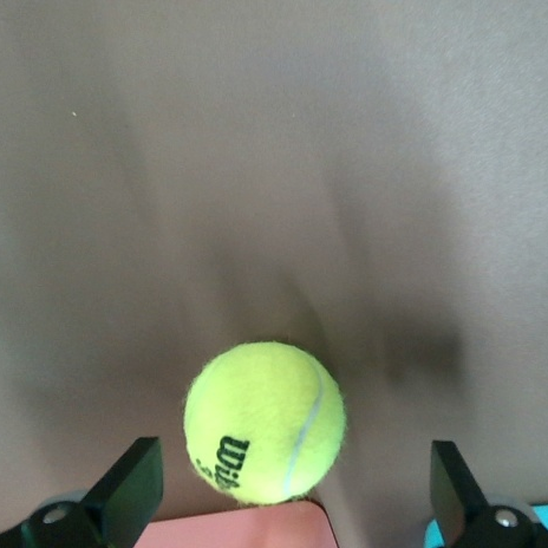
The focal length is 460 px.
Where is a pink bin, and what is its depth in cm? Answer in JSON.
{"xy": [246, 541], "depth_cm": 21.4}
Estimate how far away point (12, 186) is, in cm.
22.9
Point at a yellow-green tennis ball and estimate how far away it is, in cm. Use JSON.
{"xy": [265, 419], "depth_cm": 16.7}
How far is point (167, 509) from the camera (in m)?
0.259
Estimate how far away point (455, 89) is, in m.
0.183
